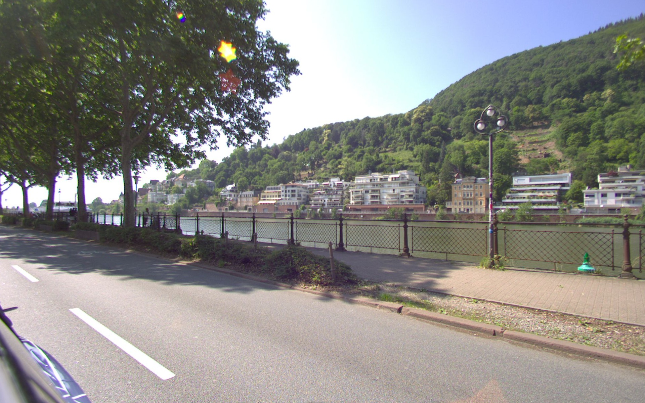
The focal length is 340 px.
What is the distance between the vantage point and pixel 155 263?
1032 centimetres

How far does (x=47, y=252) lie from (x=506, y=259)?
15092 millimetres

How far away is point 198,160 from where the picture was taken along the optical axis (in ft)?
98.9

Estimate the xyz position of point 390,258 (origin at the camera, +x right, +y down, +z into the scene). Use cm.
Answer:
(218, 168, 1003)

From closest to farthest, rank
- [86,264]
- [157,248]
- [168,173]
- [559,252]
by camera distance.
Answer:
[559,252]
[86,264]
[157,248]
[168,173]

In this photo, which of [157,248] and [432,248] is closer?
[432,248]

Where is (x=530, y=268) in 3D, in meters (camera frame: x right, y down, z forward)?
(5.09, 1.60, 8.03)

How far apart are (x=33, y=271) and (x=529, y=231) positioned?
39.6ft

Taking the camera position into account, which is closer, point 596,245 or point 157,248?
point 596,245

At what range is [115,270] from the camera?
334 inches

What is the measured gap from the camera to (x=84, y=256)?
1132 centimetres

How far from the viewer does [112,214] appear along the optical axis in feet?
106

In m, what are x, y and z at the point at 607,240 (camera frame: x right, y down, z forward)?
(6.11, 0.82, 7.07)

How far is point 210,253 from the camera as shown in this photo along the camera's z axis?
9.79m

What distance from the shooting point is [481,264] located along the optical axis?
8.62 meters

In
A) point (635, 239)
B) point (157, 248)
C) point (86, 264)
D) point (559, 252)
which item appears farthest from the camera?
point (157, 248)

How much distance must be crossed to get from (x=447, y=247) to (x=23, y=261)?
483 inches

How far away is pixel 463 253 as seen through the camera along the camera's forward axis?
8.90 m

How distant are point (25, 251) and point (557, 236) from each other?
17.0 meters

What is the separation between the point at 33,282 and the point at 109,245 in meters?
8.89

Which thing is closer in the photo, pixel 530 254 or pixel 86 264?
pixel 530 254

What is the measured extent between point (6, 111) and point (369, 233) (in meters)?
35.8

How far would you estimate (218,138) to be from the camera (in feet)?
79.5
